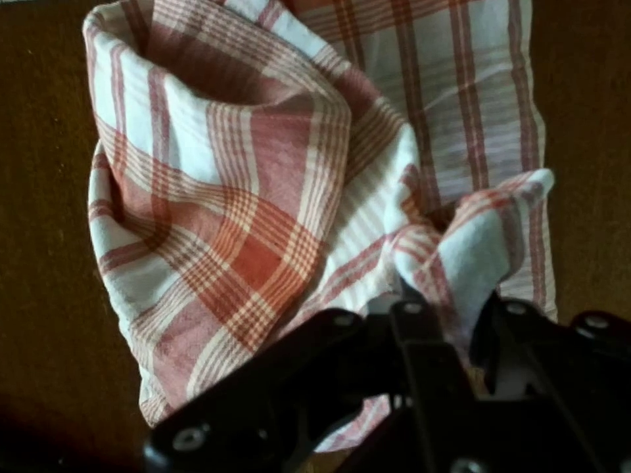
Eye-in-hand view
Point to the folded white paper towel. I can't spot any folded white paper towel.
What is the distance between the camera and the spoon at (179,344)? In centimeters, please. I don't see the spoon anywhere in the frame.
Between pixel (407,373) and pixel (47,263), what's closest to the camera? pixel (407,373)
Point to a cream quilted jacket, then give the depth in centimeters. This photo doesn't show any cream quilted jacket.
